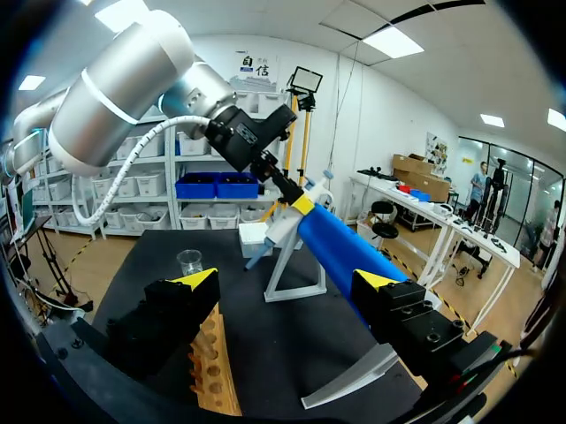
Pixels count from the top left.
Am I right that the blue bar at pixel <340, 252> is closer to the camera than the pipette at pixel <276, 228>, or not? Yes.
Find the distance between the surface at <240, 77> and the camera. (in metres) The camera is 1.850 m from the surface at <240, 77>.
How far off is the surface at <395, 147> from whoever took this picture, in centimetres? Estimated at 284.8 cm.
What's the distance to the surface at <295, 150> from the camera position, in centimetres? I'd estimate 234.6 cm.
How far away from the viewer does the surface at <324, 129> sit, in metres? The camera is 2.387 m from the surface at <324, 129>.
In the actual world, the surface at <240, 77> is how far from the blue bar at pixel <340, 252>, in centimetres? approx 240.3 cm
